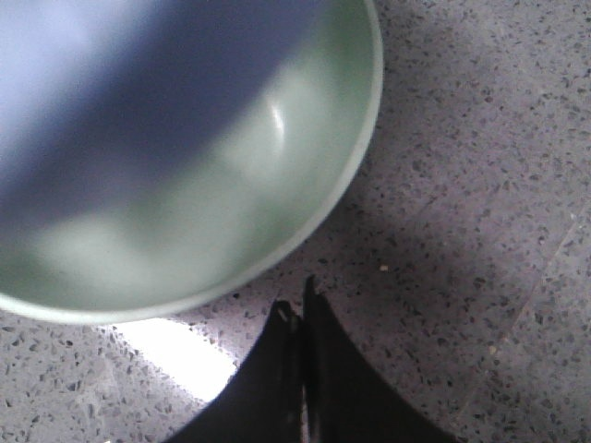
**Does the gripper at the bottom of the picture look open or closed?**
Closed or nearly closed

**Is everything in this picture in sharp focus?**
No, the blue object at the upper left is very blurry, while the speckled surface is clearer.

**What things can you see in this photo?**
Pale green bowl, blurry blue object, speckled surface, dark gripper tips

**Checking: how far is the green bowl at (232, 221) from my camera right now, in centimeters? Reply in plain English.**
The camera sees the green bowl at (232, 221) at a depth of 15.4 cm.

